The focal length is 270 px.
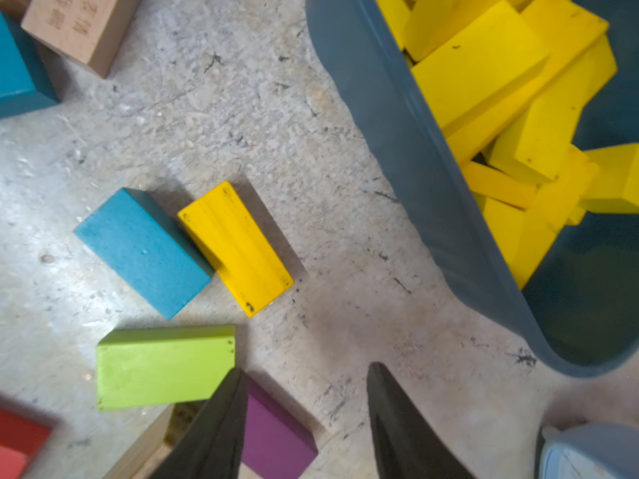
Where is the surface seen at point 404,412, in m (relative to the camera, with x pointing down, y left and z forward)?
(0.041, -0.022, 0.071)

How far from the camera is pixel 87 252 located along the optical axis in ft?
0.40

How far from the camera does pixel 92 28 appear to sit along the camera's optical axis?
102 mm

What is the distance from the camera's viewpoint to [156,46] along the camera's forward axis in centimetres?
12.0

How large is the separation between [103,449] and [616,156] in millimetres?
317

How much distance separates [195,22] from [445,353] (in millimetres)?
235

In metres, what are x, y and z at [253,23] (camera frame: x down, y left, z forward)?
(-0.102, 0.034, 0.133)

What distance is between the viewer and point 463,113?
11.6 centimetres

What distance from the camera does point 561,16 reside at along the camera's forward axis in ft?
0.38

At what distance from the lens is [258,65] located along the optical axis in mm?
136

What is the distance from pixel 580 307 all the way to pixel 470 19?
0.16 metres

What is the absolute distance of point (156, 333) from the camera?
0.13m

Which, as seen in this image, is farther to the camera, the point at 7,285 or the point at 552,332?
the point at 552,332

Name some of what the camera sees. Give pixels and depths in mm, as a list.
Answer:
- teal brick [144, 251]: 108 mm
- purple block [275, 430]: 145 mm

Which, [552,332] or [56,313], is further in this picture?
[552,332]

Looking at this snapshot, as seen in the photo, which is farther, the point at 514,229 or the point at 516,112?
the point at 514,229

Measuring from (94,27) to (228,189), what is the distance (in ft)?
0.26

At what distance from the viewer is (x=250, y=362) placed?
15.2 centimetres
